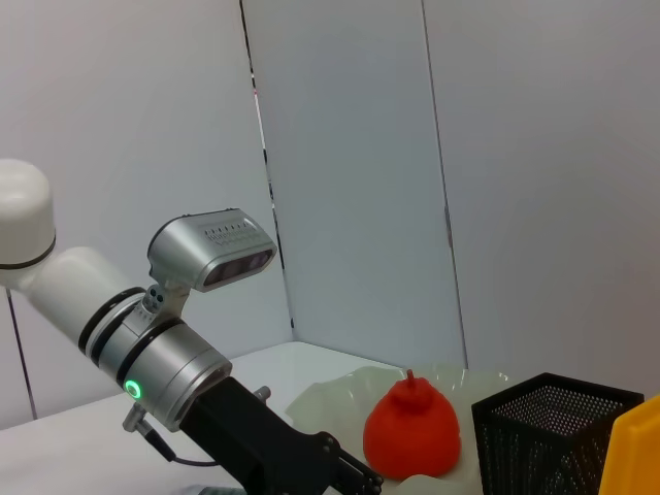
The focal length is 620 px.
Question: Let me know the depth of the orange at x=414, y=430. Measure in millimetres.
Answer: 514

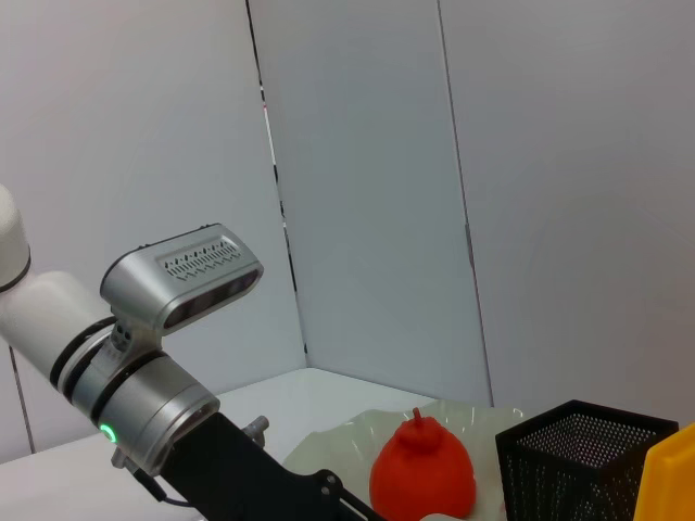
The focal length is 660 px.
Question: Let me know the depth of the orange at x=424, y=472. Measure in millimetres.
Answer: 505

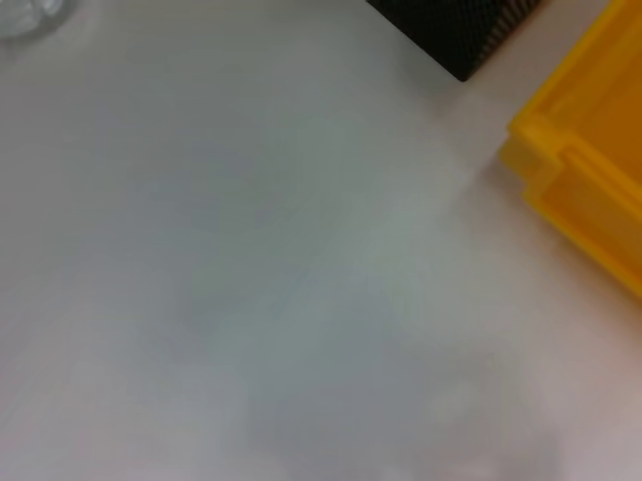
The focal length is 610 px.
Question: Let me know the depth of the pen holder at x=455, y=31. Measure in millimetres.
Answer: 194

